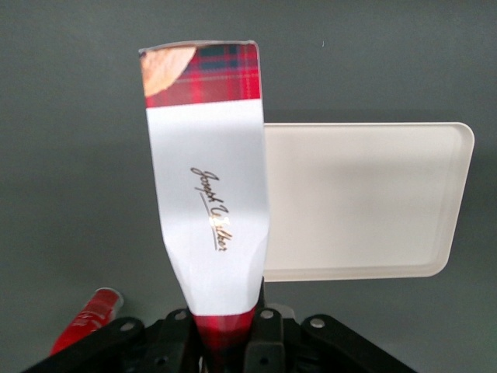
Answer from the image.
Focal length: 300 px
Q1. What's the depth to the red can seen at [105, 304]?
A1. approximately 48.1 cm

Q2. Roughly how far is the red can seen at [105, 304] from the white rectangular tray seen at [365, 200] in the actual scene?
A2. approximately 45.2 cm

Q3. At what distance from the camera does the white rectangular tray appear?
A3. approximately 48.9 cm

